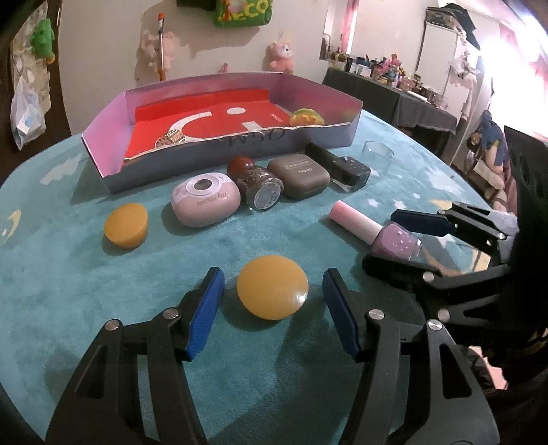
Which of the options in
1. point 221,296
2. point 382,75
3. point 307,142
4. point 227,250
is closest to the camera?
point 221,296

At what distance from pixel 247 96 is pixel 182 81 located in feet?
0.410

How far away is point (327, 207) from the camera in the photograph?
176 millimetres

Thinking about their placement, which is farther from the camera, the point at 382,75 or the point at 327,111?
the point at 382,75

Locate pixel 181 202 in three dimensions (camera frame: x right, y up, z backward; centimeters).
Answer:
(-6.3, 1.1, -13.5)

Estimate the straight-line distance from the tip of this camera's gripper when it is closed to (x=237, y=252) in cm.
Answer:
2.7

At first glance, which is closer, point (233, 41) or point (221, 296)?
point (221, 296)

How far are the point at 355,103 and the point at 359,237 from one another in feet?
0.643

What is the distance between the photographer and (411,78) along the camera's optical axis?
123.6 cm

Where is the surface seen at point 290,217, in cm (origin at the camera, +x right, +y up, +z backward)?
(1.4, 0.1, -16.4)

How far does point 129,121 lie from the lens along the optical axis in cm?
27.8

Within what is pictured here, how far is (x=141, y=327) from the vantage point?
0.205ft

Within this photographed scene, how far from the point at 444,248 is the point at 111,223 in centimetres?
28.6

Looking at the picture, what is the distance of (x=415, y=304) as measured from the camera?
0.378 feet

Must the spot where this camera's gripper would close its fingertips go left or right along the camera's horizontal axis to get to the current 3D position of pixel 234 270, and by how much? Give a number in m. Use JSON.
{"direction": "left", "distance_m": 0.023}

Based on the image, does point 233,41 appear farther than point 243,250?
Yes

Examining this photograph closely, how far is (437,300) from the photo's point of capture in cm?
8.1

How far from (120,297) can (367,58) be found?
1975mm

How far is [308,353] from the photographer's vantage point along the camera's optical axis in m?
0.095

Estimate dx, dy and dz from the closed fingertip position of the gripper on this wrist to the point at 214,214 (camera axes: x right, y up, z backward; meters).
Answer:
(-0.039, 0.038, -0.009)

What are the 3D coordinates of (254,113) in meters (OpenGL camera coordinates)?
(-0.030, 0.177, -0.324)

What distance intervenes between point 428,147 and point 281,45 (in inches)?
65.20

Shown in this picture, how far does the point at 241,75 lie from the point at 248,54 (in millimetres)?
1021

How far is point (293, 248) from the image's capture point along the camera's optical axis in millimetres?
143

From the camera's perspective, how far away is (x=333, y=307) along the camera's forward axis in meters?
0.094

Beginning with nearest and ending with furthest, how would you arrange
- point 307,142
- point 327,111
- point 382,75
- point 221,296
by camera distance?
point 221,296 < point 307,142 < point 327,111 < point 382,75

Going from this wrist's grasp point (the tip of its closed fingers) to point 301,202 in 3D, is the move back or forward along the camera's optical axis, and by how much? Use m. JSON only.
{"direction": "forward", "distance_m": 0.047}
